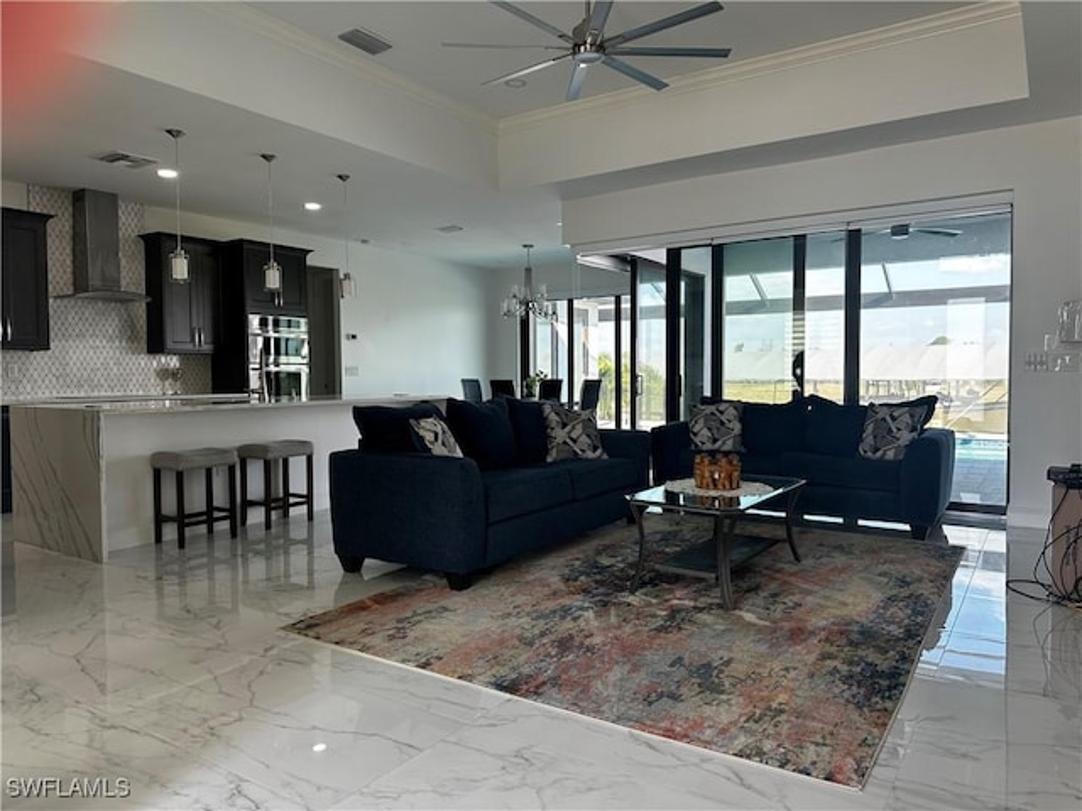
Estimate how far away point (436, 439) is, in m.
4.11
